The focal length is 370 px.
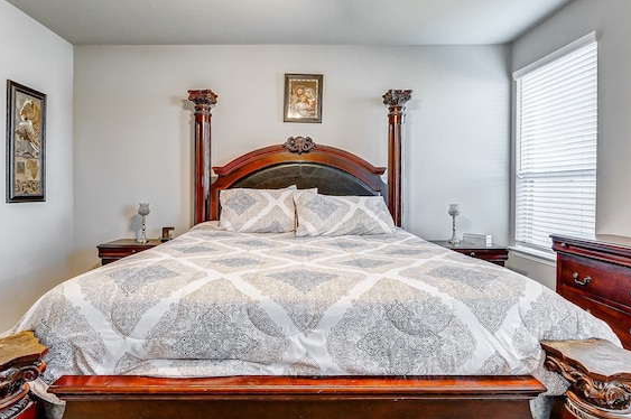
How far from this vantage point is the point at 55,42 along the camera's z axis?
325 centimetres

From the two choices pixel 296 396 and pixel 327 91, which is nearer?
pixel 296 396

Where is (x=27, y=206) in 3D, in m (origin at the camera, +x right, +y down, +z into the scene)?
(-2.37, -0.02, 2.93)

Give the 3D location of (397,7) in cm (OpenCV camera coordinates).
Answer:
(62, -155, 284)

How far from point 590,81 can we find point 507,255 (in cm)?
144

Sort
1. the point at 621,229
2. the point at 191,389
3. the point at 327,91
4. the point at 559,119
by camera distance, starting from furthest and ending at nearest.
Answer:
the point at 327,91 > the point at 559,119 > the point at 621,229 > the point at 191,389

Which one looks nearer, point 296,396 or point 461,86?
point 296,396

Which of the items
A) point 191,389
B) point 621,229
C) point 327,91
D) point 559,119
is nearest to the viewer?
point 191,389

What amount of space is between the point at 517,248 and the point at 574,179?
859mm

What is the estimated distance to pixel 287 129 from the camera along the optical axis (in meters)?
3.60

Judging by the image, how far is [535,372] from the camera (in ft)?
4.27

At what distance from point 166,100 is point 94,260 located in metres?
1.74

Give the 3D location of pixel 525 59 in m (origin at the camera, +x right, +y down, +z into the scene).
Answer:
(1.91, -1.37, 3.44)

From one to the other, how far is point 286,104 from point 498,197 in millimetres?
2273

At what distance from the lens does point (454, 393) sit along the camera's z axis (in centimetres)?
123

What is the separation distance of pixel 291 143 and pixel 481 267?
7.29 ft

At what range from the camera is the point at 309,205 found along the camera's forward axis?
2.88 meters

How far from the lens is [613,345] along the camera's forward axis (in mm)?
1291

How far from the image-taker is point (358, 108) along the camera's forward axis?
3622mm

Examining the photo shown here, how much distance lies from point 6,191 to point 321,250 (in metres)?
2.48

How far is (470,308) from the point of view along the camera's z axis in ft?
4.34

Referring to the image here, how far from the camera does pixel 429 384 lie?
1243 millimetres

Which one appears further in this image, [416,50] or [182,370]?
[416,50]
